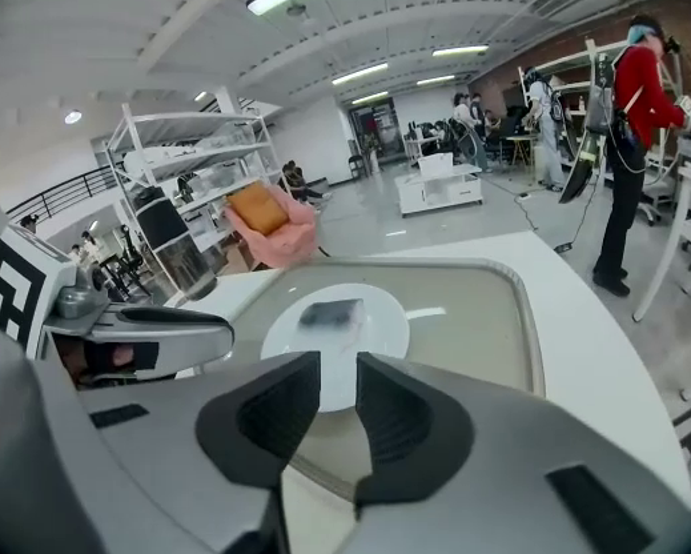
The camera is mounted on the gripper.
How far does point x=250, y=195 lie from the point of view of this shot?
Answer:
1.84 m or so.
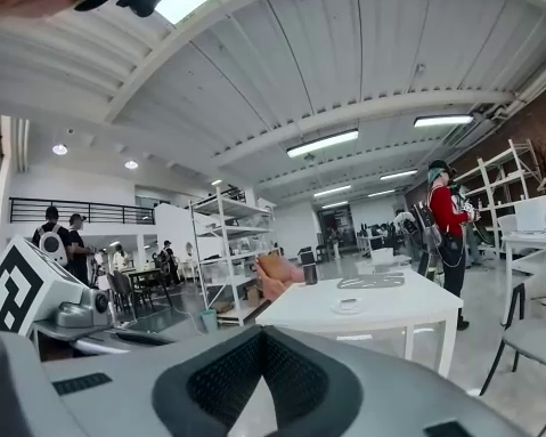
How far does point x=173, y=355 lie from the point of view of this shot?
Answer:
0.05 m or so.
